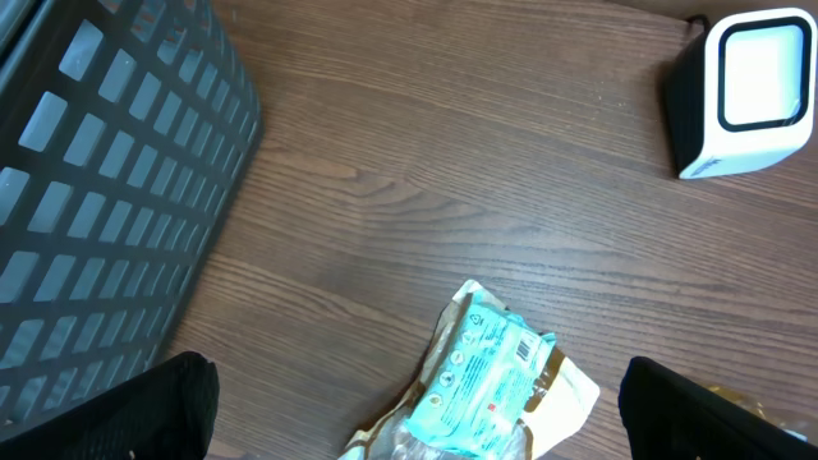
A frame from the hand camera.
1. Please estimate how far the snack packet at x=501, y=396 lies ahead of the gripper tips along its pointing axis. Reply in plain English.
Looks like 16.9 cm.
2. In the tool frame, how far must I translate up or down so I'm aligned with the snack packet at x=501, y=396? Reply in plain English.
It's 19.3 cm down in the gripper's frame.
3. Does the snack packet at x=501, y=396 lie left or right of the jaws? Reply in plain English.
Right, I think.
